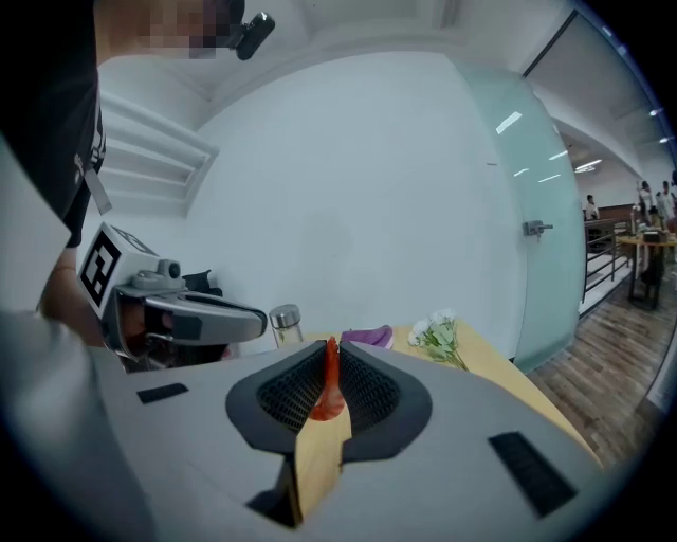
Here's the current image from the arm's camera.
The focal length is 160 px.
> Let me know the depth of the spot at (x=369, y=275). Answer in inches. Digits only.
32.7
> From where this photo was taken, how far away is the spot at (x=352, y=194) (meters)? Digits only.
0.792
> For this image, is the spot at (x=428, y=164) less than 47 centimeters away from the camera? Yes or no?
no
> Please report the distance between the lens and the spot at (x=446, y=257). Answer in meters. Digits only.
0.736
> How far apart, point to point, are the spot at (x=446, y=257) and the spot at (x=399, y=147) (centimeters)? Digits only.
63.6
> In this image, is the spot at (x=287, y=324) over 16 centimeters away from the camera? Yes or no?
yes
